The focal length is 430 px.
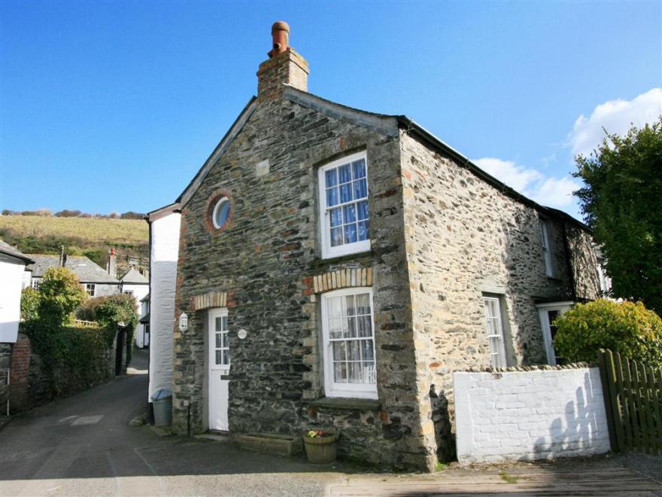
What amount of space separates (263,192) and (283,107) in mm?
1919

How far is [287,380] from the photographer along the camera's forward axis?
26.9 feet

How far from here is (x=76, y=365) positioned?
18.0 m

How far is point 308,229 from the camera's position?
8.40m

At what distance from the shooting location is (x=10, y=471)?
784 centimetres

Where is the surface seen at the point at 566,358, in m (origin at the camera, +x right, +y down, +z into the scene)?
(4.44, 2.07, 8.16)

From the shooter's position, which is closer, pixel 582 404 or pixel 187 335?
pixel 582 404

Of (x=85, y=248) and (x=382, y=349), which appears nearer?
(x=382, y=349)

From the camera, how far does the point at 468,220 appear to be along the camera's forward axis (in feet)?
30.2

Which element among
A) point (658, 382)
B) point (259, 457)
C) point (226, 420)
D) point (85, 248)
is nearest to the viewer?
point (658, 382)

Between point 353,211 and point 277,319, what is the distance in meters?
2.59

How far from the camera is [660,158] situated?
11508 millimetres

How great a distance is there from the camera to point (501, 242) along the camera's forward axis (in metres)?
10.3

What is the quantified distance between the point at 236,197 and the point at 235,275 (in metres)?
1.82

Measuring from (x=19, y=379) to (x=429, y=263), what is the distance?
14.6 m

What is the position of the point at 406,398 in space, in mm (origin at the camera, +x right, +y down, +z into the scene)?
(1156, 2294, 6613)

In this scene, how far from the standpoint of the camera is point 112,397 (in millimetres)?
16406

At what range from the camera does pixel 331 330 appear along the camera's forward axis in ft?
26.1

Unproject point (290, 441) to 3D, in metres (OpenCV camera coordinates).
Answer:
(-0.71, 3.36, 7.54)

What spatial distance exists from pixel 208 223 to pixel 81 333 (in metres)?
11.8

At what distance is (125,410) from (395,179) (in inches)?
467

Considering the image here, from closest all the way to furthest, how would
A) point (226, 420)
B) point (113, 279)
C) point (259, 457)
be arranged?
point (259, 457)
point (226, 420)
point (113, 279)

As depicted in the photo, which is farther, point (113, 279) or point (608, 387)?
point (113, 279)
